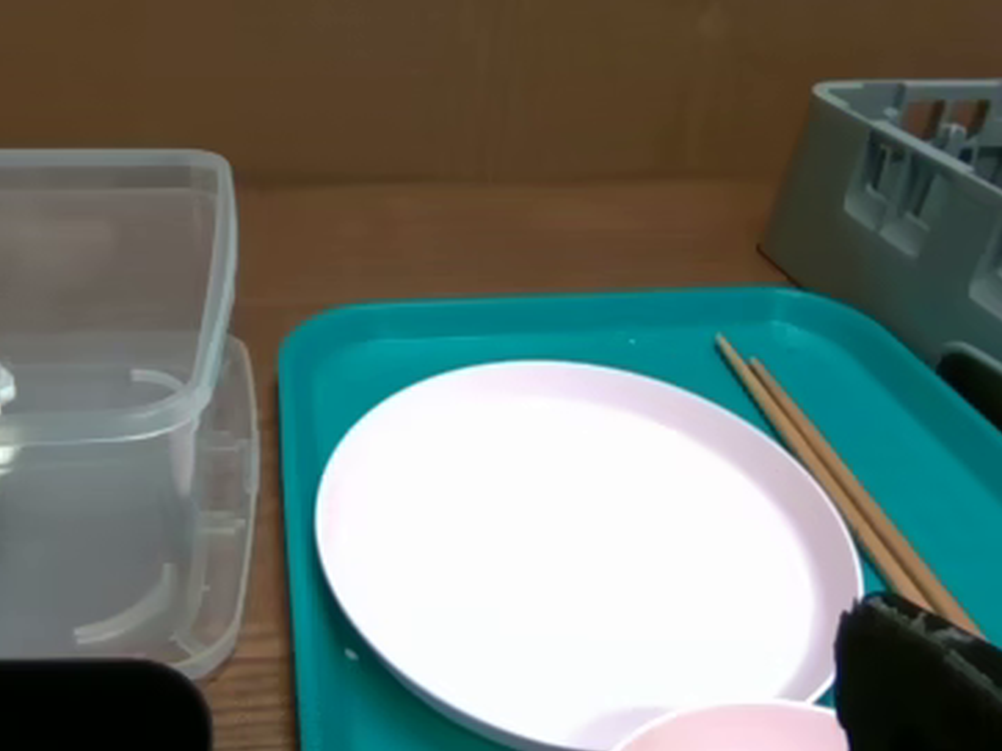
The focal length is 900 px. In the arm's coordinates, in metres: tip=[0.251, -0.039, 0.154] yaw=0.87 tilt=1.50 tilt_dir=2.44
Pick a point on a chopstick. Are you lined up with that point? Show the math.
Chopstick: pixel (887, 545)
Going straight down, the gripper lands: below the image
Error right in the image ≈ 0.188 m
Error up in the image ≈ 0.182 m
Image right, in the arm's axes = (cos(yaw), sin(yaw)) = (cos(0.87), sin(0.87)) = (0.645, 0.764)
Image up, in the arm's axes = (-sin(yaw), cos(yaw)) = (-0.764, 0.645)
Move = error right * image right + error up * image up = 0.188 * (0.645, 0.764) + 0.182 * (-0.764, 0.645) = (-0.018, 0.261) m
Target = tip + move = (0.251, -0.039) + (-0.018, 0.261) = (0.233, 0.222) m
Distance to move = sqrt((-0.018)^2 + 0.261^2) = 0.262 m
Lined up (within 0.02 m)? 0.262 >= 0.02, so no
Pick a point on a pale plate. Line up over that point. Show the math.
Pale plate: pixel (592, 559)
Going straight down, the gripper lands: below the image
Error right in the image ≈ 0.075 m
Error up in the image ≈ 0.169 m
Image right, in the arm's axes = (cos(yaw), sin(yaw)) = (cos(0.87), sin(0.87)) = (0.645, 0.764)
Image up, in the arm's axes = (-sin(yaw), cos(yaw)) = (-0.764, 0.645)
Move = error right * image right + error up * image up = 0.075 * (0.645, 0.764) + 0.169 * (-0.764, 0.645) = (-0.081, 0.166) m
Target = tip + move = (0.251, -0.039) + (-0.081, 0.166) = (0.170, 0.127) m
Distance to move = sqrt((-0.081)^2 + 0.166^2) = 0.185 m
Already lined up (within 0.02 m)? 0.185 >= 0.02, so no
